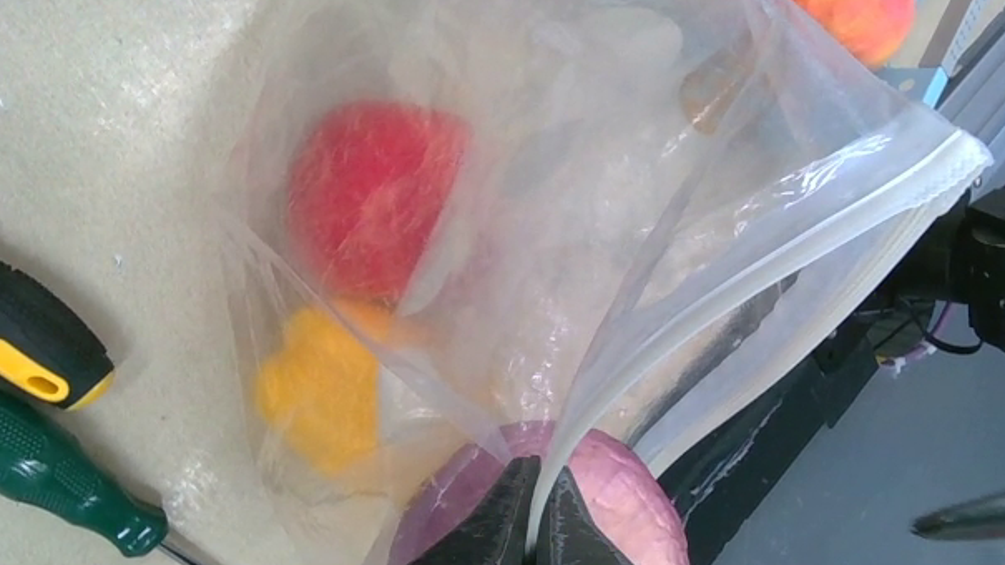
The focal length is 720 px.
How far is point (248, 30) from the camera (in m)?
0.263
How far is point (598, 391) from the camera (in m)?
0.098
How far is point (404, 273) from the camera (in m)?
0.183
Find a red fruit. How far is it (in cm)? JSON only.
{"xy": [384, 150], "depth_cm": 19.3}
